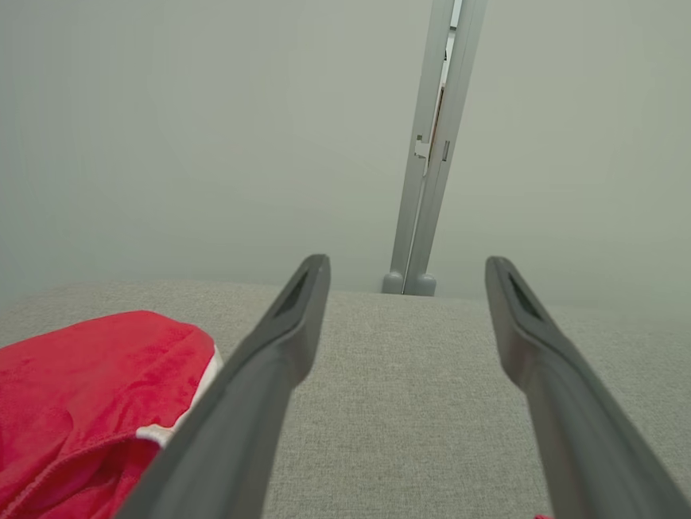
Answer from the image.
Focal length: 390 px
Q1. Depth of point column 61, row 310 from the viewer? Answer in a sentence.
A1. The distance between the camera and point column 61, row 310 comes out to 387 mm.

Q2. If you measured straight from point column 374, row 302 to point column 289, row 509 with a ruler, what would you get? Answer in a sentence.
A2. A straight line from point column 374, row 302 to point column 289, row 509 would be 246 mm long.

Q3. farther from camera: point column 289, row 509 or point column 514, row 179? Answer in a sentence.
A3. From the camera's viewpoint, the farther of point column 289, row 509 and point column 514, row 179 is point column 514, row 179.

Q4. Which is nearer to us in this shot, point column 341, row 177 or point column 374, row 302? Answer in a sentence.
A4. Weighing point column 341, row 177 against point column 374, row 302 for camera distance, the nearer is point column 374, row 302.

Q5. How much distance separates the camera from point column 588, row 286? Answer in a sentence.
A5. The distance between the camera and point column 588, row 286 comes out to 772 mm.

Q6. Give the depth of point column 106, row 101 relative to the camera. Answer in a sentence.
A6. In camera coordinates, point column 106, row 101 has a depth of 630 mm.

